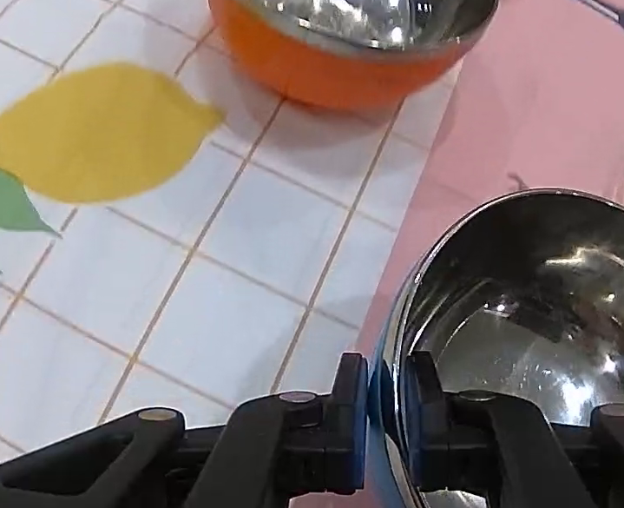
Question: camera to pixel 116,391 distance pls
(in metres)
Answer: 0.207

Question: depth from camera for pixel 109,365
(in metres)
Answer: 0.210

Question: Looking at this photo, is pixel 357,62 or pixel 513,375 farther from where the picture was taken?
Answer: pixel 357,62

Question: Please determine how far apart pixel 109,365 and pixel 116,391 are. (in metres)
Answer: 0.009

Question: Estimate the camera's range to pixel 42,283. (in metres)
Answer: 0.217

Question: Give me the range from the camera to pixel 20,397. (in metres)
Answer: 0.197

